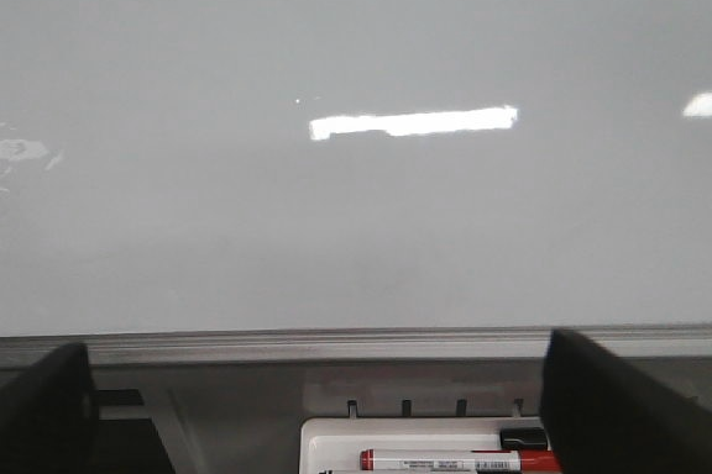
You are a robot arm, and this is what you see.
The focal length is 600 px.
Operator: Along the approach axis only, how far from the fingertips to the white marker tray at (329,437)?
(A) 4 centimetres
(B) 14 centimetres
(C) 7 centimetres
(D) 27 centimetres
Robot: D
Operator: alignment move for the white marker tray at (329,437)?
(A) 1 centimetre right, 24 centimetres down
(B) 1 centimetre right, 24 centimetres up
Robot: A
